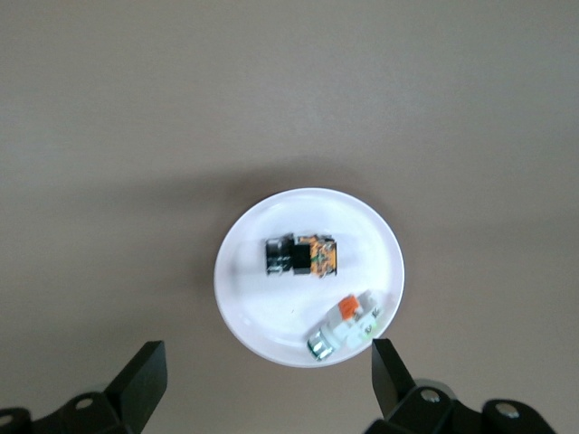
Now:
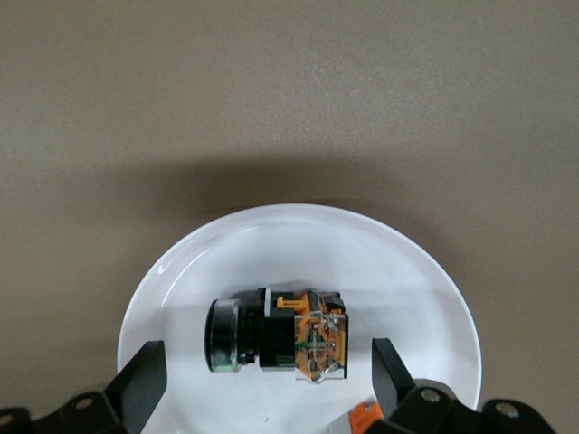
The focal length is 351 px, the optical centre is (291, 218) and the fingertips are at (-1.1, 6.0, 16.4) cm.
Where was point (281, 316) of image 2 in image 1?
[303, 244]
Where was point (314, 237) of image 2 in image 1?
[317, 206]
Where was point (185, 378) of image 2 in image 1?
[248, 288]
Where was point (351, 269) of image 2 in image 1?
[337, 223]
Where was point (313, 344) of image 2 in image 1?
[319, 258]
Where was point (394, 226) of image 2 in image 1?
[359, 198]
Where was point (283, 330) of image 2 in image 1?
[304, 251]
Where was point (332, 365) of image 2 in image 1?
[329, 268]
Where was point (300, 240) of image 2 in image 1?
[310, 208]
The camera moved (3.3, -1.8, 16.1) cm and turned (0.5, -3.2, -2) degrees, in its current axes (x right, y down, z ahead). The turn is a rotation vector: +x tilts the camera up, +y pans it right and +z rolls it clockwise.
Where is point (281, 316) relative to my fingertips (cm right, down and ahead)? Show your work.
Match in image 1: (303, 244)
Lens distortion: small
Corrected for the turn = (303, 244) rotated by (-0.5, 3.2, 2) degrees = (322, 248)
Disparity in y = 248 − 316 = -68 px
Pixels from centre = 248 − 218 = 30 px
Depth = (focal length × move down − pixels from centre × move ahead) ÷ disparity = (351 × (-1.8) − 30 × 16.1) ÷ (-68) = (-631.8 − 483) ÷ (-68) = -1114.8 ÷ (-68) = 16.4 cm
Right of the camera = (x − centre x) × depth ÷ focal length = (281 − 291) × 16.4 ÷ 351 = -0.5 cm
Down from the camera = (y − centre y) × depth ÷ focal length = (316 − 218) × 16.4 ÷ 351 = 4.6 cm
Offset = (right, down, depth) − fingertips = (-0.5, 4.6, 16.4) − (-1.1, 6.0, 16.4) = (0.6, -1.4, 0.0) cm
Is that point where the fingertips would close? maybe
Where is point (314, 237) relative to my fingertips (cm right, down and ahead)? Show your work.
Match in image 1: (317, 206)
Lens distortion: small
Corrected for the turn = (317, 206) rotated by (-0.5, 3.2, 2) degrees = (337, 210)
Disparity in y = 210 − 237 = -27 px
Pixels from centre = 210 − 218 = -8 px
Depth = (focal length × move down − pixels from centre × move ahead) ÷ disparity = (351 × (-1.8) − (-8) × 16.1) ÷ (-27) = (-631.8 − (-128.8)) ÷ (-27) = -503 ÷ (-27) = 18.6 cm
Right of the camera = (x − centre x) × depth ÷ focal length = (314 − 291) × 18.6 ÷ 351 = 1.2 cm
Down from the camera = (y − centre y) × depth ÷ focal length = (237 − 218) × 18.6 ÷ 351 = 1.0 cm
Offset = (right, down, depth) − fingertips = (1.2, 1.0, 18.6) − (-1.1, 6.0, 16.4) = (2.3, -5.0, 2.2) cm
Is that point where the fingertips would close? no
